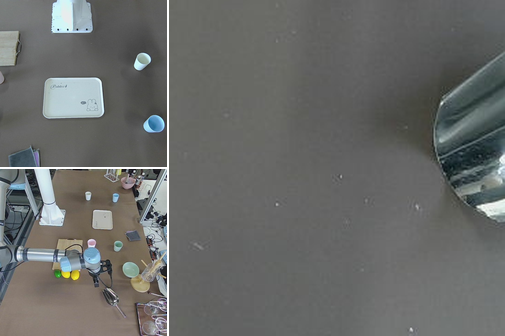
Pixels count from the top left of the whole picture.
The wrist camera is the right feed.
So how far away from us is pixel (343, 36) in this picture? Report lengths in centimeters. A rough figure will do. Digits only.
35
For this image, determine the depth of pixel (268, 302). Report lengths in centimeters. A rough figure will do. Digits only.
34
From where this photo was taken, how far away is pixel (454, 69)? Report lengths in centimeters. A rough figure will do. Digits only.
34
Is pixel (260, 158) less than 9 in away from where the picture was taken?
No
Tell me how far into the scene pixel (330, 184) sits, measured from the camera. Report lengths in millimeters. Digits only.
345
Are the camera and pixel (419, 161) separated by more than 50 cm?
No
